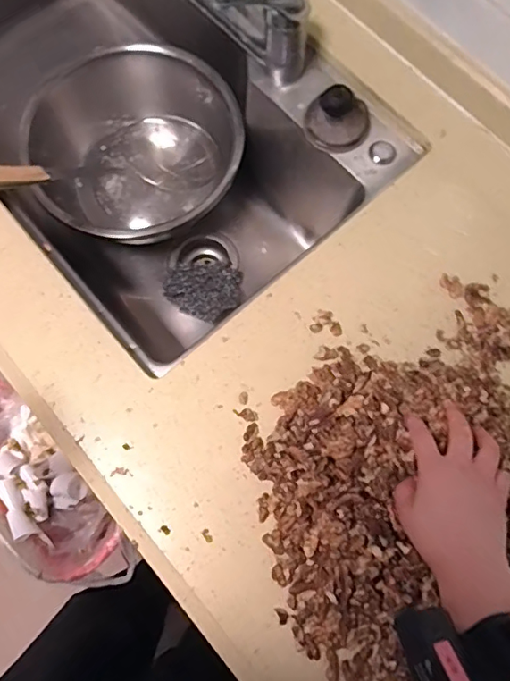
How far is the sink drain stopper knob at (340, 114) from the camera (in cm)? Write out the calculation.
Edges: (337, 83), (337, 153)
Actual span: about 8.3 cm
Apparent span = 153 - 83 = 70 px
Focal length: about 520 px
Distance from the camera = focal length * actual span / apparent span = 520 * 8.3 / 70 = 61.7 cm
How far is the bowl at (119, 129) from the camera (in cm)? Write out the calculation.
Edges: (20, 140), (244, 140)
Actual span: about 34.3 cm
Apparent span = 244 - 20 = 224 px
Distance from the camera = focal length * actual span / apparent span = 520 * 34.3 / 224 = 79.6 cm
